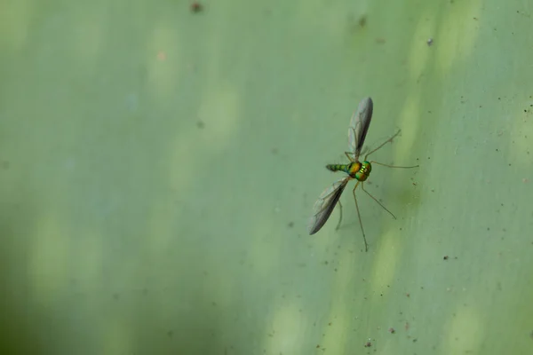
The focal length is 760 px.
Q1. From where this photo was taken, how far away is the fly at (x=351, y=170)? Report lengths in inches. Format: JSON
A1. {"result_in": 2.6}

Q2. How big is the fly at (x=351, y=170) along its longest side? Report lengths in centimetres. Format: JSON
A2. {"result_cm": 1.2}

